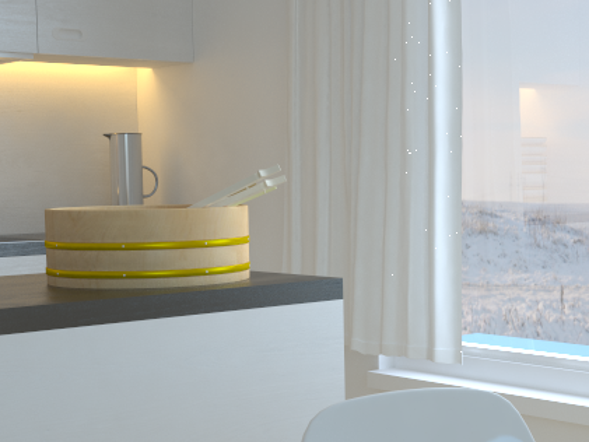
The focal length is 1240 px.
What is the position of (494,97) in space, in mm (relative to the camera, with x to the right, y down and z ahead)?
(567, -350, 3486)

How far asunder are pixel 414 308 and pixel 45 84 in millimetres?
1799

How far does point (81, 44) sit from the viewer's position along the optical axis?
422 cm

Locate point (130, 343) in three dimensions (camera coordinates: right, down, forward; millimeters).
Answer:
(-264, 199, 2030)

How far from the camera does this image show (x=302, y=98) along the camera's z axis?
3.92m

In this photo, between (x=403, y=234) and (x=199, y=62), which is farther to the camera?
(x=199, y=62)

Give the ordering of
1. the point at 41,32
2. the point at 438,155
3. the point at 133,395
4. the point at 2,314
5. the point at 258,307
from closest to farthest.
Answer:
the point at 2,314 < the point at 133,395 < the point at 258,307 < the point at 438,155 < the point at 41,32

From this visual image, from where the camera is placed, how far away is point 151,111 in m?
4.72

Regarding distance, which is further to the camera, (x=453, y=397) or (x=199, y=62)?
(x=199, y=62)

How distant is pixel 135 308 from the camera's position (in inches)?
80.1

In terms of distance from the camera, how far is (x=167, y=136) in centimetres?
465

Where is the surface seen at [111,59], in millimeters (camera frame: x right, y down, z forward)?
(-625, -553, 4343)

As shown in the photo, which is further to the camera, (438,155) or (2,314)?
(438,155)

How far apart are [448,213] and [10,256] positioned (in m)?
1.36

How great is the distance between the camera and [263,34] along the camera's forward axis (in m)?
4.16

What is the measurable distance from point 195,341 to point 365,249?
156cm

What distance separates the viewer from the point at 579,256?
3265 millimetres

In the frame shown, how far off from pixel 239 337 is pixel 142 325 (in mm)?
199

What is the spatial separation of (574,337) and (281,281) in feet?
4.31

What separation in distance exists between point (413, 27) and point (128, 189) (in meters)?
1.44

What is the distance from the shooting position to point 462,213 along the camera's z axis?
3.60 meters

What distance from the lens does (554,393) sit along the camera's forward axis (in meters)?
3.27

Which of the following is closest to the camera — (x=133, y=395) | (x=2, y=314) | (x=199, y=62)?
(x=2, y=314)
